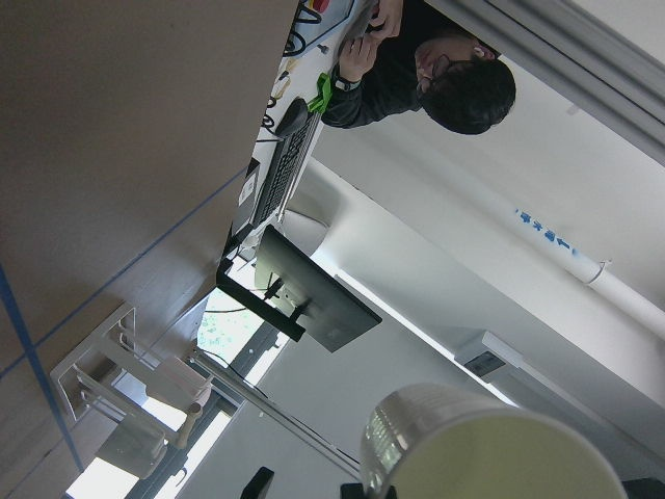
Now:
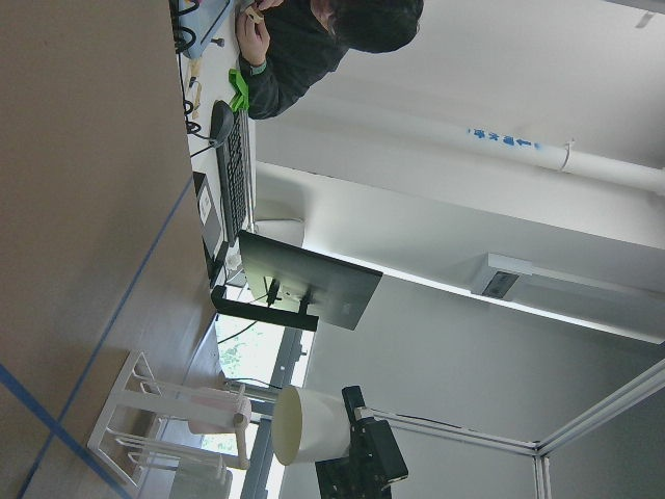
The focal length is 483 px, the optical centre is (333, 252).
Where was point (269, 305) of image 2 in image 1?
[265, 298]
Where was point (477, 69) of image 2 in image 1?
[549, 157]
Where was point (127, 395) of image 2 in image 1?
[104, 341]
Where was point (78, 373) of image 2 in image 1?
[71, 309]
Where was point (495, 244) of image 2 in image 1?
[496, 325]
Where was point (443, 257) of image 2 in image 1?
[442, 315]
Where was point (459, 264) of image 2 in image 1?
[455, 329]
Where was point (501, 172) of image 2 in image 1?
[530, 261]
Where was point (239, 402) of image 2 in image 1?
[200, 389]
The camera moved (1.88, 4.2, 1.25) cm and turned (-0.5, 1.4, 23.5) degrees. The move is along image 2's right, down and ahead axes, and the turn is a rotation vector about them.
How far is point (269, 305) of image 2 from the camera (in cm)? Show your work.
Match in image 1: (265, 298)
Lens distortion: small
Corrected for the turn = (265, 298) rotated by (0.5, -1.4, -23.5) degrees = (277, 320)
Shift in y = 320 - 305 = 15 px
Pixels from centre = 320 - 252 = 68 px
Depth = (focal length * move down - pixels from centre * move ahead) / shift = (483 * 4.2 - 68 * 1.25) / 15 = (2028.6 - 85) / 15 = 1943.6 / 15 = 129.6 cm
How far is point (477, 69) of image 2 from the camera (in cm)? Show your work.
Match in image 1: (549, 157)
Lens distortion: small
Corrected for the turn = (549, 157) rotated by (0.5, -1.4, -23.5) degrees = (480, 78)
Shift in y = 78 - 69 = 9 px, too small to triangulate
Estimated depth ≈ 253.3 cm
